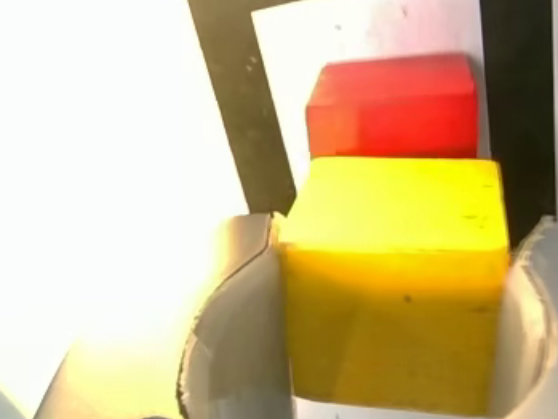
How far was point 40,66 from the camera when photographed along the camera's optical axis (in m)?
0.202

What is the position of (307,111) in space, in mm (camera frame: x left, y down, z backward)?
(-7, -23, -154)

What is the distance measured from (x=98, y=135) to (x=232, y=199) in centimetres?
4.9

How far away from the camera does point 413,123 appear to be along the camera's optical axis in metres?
0.149

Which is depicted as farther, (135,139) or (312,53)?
(135,139)

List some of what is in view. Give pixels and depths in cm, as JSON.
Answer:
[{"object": "yellow cube", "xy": [395, 280], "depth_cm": 11.3}, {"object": "red cube", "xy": [392, 107], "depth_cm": 14.9}]

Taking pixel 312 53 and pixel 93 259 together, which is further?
pixel 93 259

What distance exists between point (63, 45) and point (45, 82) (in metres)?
0.014

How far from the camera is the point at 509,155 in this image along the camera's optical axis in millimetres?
190

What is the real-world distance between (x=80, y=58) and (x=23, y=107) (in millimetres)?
29

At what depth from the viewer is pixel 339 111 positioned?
152 millimetres

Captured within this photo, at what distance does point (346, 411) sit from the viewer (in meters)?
0.249

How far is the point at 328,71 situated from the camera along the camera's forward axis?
0.179 metres

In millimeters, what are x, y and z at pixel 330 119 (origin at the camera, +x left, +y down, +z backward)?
(-12, -21, -153)

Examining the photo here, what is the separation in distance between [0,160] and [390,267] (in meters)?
0.162

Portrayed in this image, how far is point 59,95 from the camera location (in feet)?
0.673

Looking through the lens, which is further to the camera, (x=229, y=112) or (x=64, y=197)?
(x=64, y=197)

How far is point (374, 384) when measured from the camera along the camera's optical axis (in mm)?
122
